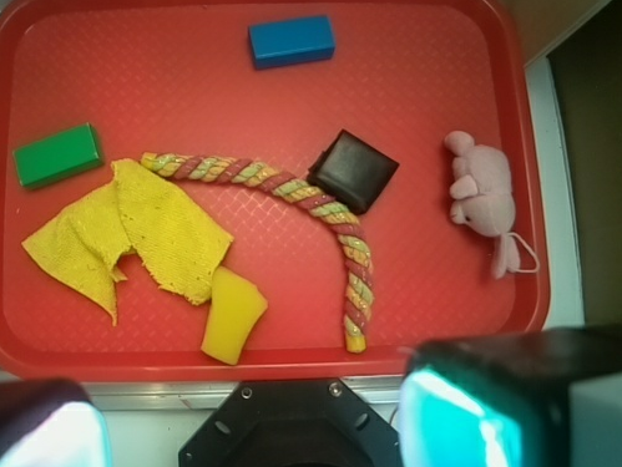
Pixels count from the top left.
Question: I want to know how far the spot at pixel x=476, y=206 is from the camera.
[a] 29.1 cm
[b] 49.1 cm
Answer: a

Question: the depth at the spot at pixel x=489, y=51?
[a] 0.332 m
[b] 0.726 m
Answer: a

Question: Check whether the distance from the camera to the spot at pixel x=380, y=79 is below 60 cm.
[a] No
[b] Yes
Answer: b

